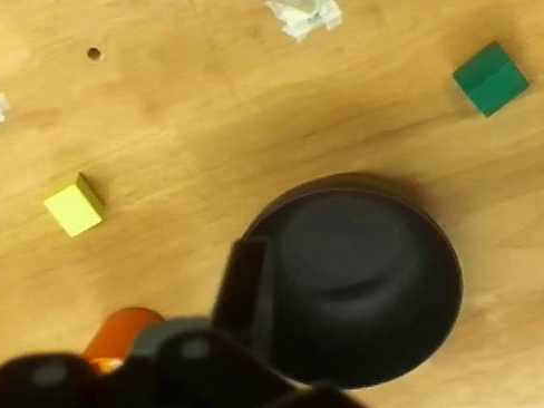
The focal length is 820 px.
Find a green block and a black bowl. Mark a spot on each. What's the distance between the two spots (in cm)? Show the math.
Green block: pixel (492, 79), depth ≈ 55.3 cm
Black bowl: pixel (362, 288), depth ≈ 65.4 cm
Gap across the image ≈ 17.6 cm
Depth gap = 65.4 - 55.3 = 10.1 cm
Total distance = √(gap across the image² + depth gap²) = √(17.6² + 10.1²) = 20.3 cm
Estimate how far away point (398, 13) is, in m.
0.567
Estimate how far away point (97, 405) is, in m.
0.110
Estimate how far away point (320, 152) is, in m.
0.611
